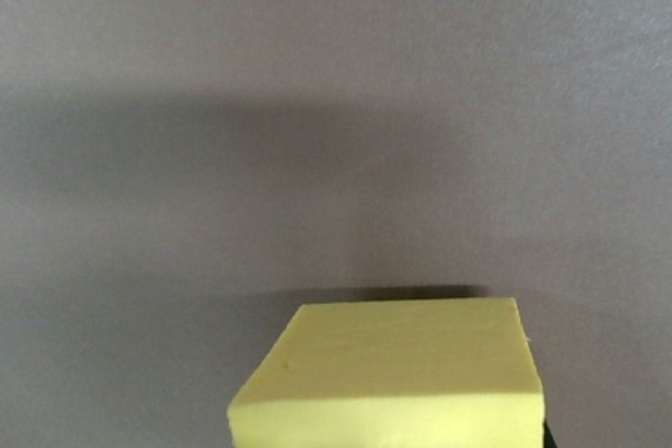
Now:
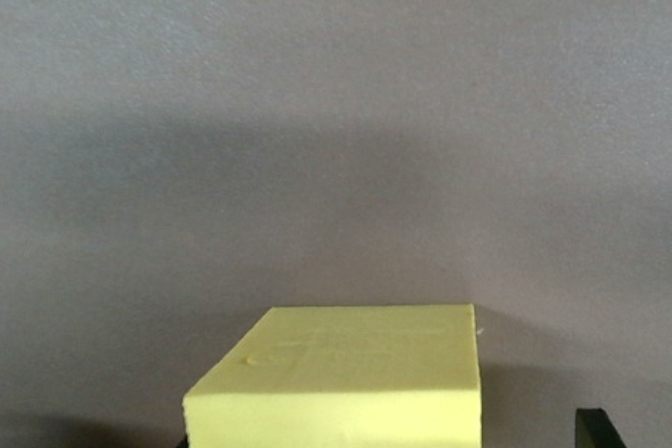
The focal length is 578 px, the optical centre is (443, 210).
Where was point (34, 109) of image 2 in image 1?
[278, 105]
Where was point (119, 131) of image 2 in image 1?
[363, 124]
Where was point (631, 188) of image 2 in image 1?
out of view
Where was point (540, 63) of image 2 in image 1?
out of view
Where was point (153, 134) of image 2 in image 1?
[398, 126]
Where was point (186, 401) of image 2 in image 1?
moved
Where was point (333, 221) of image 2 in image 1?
[574, 204]
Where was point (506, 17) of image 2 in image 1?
out of view
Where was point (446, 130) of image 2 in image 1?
out of view
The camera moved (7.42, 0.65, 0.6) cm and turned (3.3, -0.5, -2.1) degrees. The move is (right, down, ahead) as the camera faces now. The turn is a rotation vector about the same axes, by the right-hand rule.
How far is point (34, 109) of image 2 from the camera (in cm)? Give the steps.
In image 1: (278, 105)
Lens distortion: small
With the camera's turn undone = (278, 105) rotated by (-3.3, 0.5, 2.1) degrees = (288, 133)
Shift in x = 288 − 34 = 254 px
Pixels from centre = 288 − 443 = -155 px
Depth = (focal length × move right − pixels from centre × move ahead) ÷ shift = (578 × 7.42 − (-155) × 0.6) ÷ 254 = (4288.76 − (-93)) ÷ 254 = 4381.76 ÷ 254 = 17.3 cm
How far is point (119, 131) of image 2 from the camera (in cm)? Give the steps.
In image 1: (363, 124)
Lens distortion: small
With the camera's turn undone = (363, 124) rotated by (-3.3, 0.5, 2.1) degrees = (371, 155)
Shift in x = 371 − 119 = 252 px
Pixels from centre = 371 − 443 = -72 px
Depth = (focal length × move right − pixels from centre × move ahead) ÷ shift = (578 × 7.42 − (-72) × 0.6) ÷ 252 = (4288.76 − (-43.2)) ÷ 252 = 4331.96 ÷ 252 = 17.2 cm
